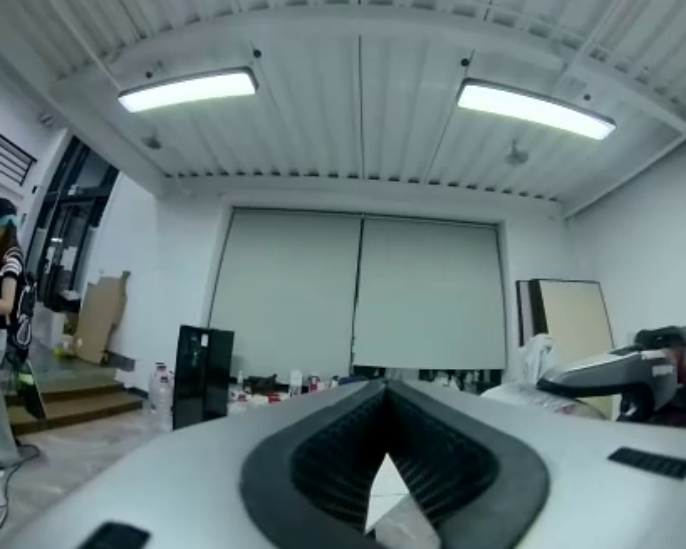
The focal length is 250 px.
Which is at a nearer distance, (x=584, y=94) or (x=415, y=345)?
(x=584, y=94)

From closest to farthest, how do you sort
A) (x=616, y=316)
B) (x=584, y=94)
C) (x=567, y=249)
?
(x=584, y=94) < (x=616, y=316) < (x=567, y=249)

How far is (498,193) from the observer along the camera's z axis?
2813 millimetres

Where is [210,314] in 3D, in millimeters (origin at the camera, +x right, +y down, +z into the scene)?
(-1714, 526, 3163)

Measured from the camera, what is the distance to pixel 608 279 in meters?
2.079

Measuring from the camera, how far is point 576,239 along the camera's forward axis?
260.5cm

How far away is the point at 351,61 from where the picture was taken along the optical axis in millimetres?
1463

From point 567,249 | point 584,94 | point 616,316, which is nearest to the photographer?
point 584,94

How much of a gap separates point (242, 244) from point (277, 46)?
243.0cm

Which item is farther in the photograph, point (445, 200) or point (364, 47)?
point (445, 200)

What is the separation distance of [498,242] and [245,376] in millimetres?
3625

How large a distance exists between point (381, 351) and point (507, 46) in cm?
297.4

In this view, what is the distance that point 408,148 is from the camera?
7.647 feet

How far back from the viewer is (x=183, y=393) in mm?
2224

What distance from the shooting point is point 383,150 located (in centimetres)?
242.0

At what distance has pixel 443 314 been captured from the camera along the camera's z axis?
2863mm

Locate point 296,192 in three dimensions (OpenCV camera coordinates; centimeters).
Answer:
(-60.9, -103.0, 311.9)

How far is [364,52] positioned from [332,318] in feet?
8.602

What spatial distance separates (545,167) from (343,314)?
2.923m

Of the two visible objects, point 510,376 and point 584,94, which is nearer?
point 584,94

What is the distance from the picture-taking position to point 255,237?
334.1cm

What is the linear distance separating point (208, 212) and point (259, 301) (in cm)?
140.6

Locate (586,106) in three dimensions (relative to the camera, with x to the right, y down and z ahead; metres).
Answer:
(1.945, -1.379, 1.240)
